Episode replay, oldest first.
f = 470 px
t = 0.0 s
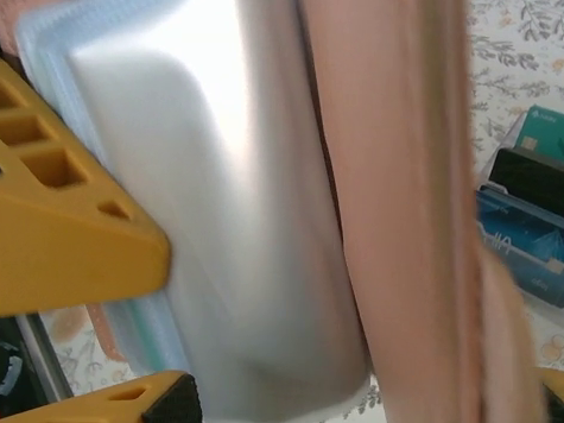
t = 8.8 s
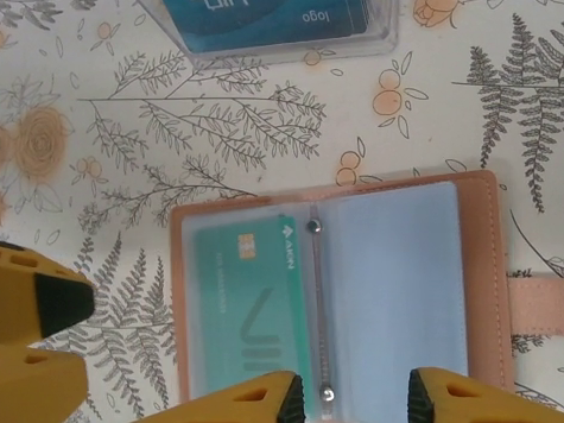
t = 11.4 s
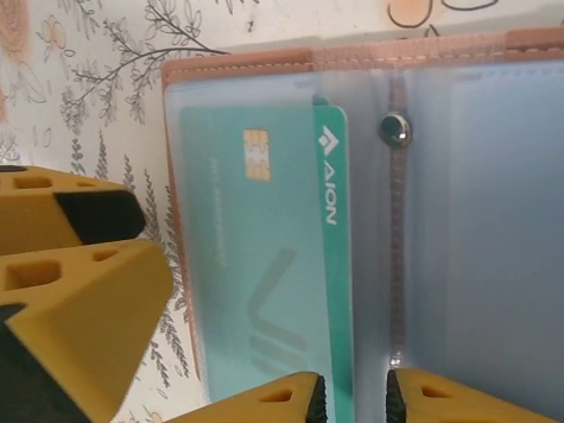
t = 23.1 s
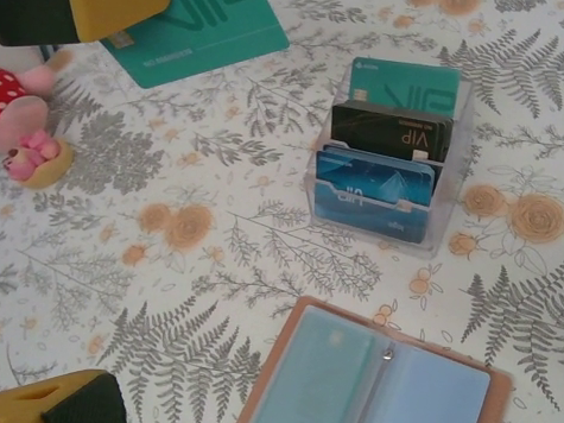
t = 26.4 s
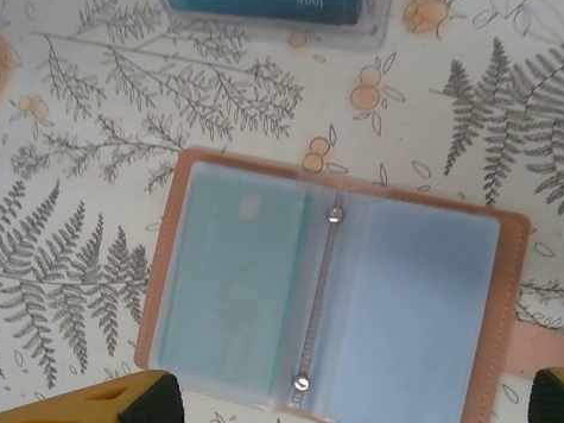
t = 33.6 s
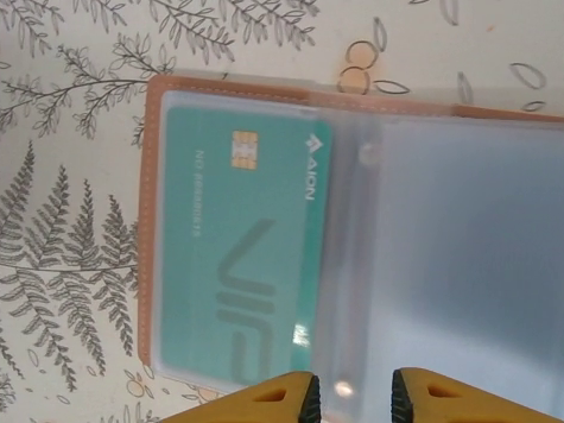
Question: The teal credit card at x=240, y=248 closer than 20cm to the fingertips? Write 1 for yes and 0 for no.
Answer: 1

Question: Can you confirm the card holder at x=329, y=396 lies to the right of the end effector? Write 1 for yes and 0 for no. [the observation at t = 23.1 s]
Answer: 0

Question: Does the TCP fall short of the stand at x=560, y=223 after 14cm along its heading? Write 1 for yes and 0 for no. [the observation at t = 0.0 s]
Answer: 1

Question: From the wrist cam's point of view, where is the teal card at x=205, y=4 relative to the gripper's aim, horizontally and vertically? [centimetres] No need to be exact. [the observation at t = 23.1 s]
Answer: left: 6, up: 7

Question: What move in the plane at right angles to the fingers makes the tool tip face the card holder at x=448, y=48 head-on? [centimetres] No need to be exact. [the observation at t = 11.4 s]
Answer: right: 2, up: 6

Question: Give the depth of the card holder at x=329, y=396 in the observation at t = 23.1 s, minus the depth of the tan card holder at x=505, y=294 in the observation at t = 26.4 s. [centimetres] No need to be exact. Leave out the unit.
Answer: 12

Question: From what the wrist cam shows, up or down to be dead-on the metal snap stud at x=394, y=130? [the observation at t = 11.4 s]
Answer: up

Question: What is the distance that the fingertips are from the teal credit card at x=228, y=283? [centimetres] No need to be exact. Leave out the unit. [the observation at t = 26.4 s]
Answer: 12

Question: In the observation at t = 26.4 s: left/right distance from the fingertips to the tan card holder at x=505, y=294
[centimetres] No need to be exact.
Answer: right: 6

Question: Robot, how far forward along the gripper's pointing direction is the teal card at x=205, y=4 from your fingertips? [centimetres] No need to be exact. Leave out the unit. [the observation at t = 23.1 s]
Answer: 15

